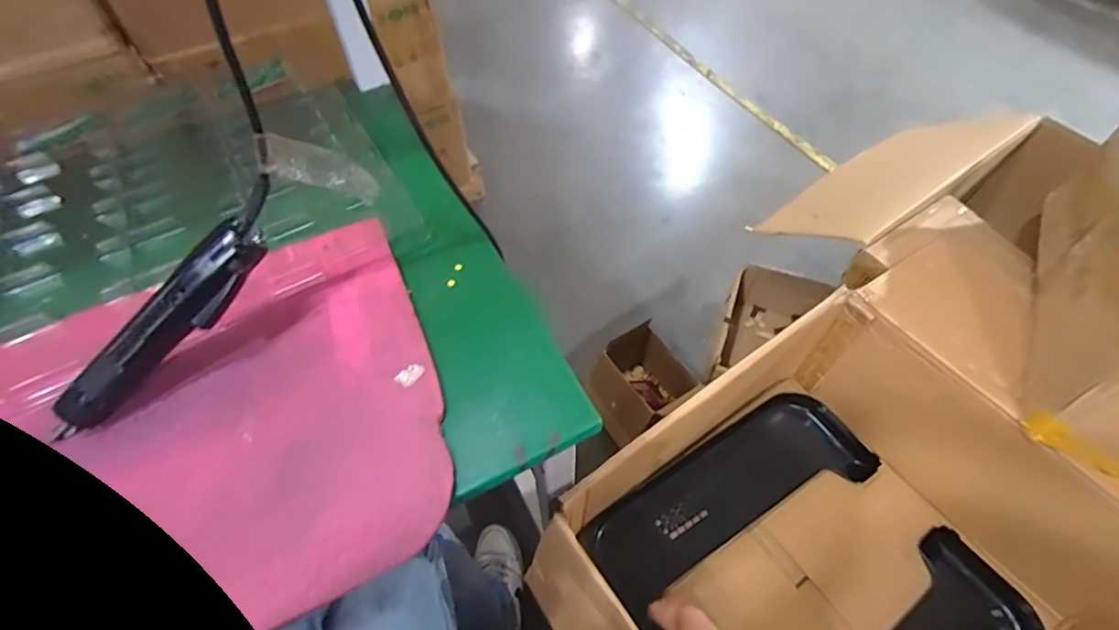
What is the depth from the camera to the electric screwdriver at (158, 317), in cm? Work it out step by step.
Opposite edges: (263, 206), (54, 436)
True size across the view ≈ 24.4 cm
Apparent size = √((263 − 54)² + (436 − 206)²) = 311 px
Focal length ≈ 520 px
Depth = focal length × true size ÷ apparent size = 520 × 24.4 ÷ 311 = 40.8 cm
